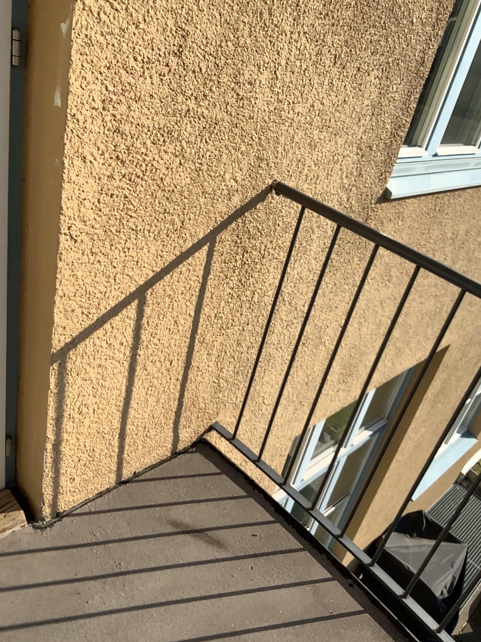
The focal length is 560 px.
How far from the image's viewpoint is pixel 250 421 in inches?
93.1

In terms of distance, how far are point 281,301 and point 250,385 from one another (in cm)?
38

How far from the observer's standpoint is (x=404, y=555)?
1.76 m

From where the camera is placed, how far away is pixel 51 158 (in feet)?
3.87

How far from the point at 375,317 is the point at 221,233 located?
130 cm

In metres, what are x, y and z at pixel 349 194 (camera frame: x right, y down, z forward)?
(0.40, -0.46, 2.04)

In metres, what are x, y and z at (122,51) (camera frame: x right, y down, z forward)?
(-0.24, -0.54, 1.12)

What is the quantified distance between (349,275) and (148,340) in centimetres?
103

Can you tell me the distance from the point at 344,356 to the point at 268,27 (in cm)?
184

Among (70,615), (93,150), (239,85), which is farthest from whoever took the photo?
(70,615)

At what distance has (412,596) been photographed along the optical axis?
1.68m

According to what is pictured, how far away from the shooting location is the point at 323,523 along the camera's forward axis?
1.90 metres

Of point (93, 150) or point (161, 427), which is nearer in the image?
point (93, 150)

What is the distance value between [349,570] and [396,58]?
64.9 inches

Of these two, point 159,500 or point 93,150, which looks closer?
point 93,150

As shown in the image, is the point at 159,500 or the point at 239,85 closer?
the point at 239,85

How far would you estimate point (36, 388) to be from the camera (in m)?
1.54

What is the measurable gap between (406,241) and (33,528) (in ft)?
5.95

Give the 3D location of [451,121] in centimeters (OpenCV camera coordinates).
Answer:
(97, -92, 256)

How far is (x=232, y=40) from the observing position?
4.25 ft

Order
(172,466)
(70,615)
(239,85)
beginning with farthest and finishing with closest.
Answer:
(172,466) > (70,615) > (239,85)

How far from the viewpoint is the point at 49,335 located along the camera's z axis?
1.40 meters

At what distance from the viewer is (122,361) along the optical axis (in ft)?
5.28
